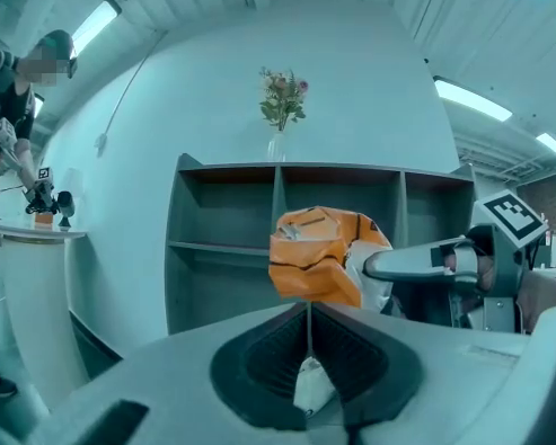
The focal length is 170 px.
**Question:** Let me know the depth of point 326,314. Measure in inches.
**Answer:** 4 in.

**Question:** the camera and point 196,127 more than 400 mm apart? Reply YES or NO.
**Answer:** YES.

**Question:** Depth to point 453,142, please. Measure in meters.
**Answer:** 0.42 m.

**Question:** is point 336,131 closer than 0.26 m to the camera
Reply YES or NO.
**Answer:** NO.

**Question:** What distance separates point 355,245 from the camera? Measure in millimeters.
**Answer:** 183 mm.

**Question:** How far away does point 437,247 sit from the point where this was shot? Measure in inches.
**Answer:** 4 in.

